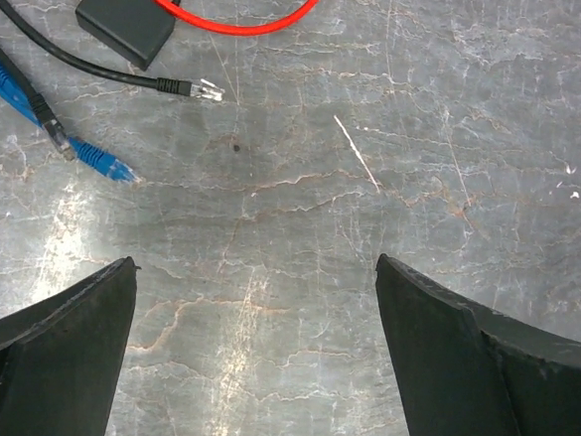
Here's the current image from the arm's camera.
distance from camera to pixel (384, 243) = 35 centimeters
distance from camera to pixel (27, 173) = 26 centimeters
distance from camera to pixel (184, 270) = 29 centimeters
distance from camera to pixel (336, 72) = 33 centimeters
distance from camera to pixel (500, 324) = 9 centimeters
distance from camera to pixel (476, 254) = 38 centimeters
